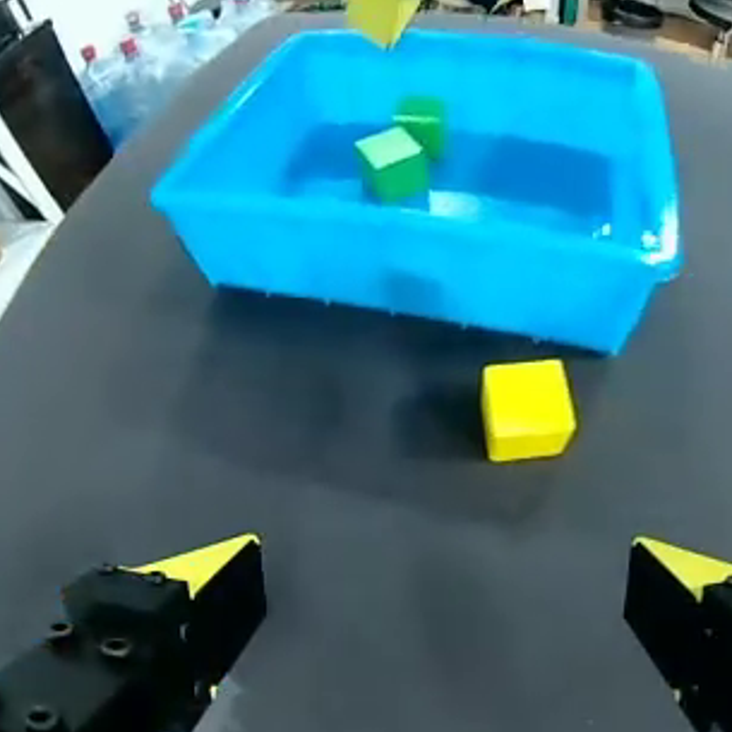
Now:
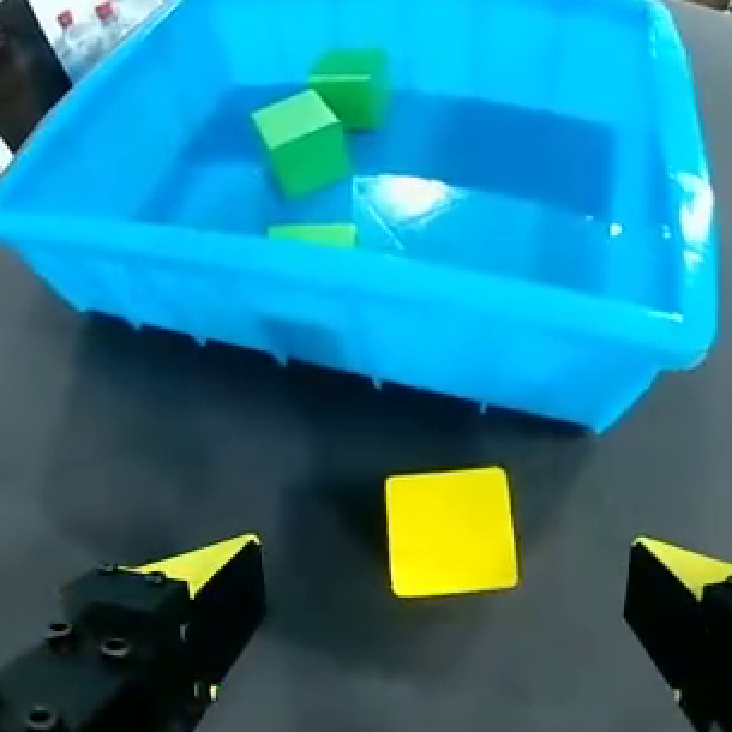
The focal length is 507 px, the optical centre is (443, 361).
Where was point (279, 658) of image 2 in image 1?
[389, 524]
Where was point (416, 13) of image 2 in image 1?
[468, 73]
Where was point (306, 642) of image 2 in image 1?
[418, 506]
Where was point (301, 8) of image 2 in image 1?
[379, 65]
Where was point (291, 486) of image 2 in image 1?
[403, 398]
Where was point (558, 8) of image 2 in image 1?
[568, 69]
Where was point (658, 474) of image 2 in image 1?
[657, 386]
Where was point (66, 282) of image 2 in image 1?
[207, 255]
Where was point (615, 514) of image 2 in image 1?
[629, 411]
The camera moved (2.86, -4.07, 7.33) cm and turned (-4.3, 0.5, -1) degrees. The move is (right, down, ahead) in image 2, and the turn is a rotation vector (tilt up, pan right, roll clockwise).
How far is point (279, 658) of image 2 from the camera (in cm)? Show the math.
Match in image 1: (389, 524)
Lens distortion: too large to triangulate
Depth by eye ≈ 12.9 cm
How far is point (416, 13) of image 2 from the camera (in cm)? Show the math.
Match in image 1: (468, 73)
Lens distortion: too large to triangulate
Depth by eye ≈ 18.8 cm
